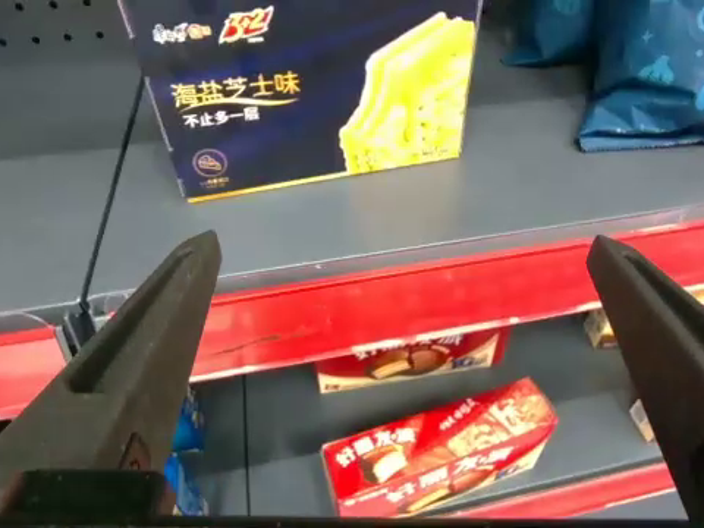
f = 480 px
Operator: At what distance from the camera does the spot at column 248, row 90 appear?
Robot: Approximately 22.7 cm.
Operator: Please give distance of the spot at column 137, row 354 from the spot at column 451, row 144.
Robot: Roughly 22.7 cm.
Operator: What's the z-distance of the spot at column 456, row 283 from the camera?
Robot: I'd say 23.0 cm.
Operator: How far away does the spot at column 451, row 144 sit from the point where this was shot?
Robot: Somewhere near 27.3 cm.
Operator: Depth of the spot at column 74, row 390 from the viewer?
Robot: 7.7 cm from the camera.
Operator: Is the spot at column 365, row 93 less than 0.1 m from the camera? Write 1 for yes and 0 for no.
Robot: 0
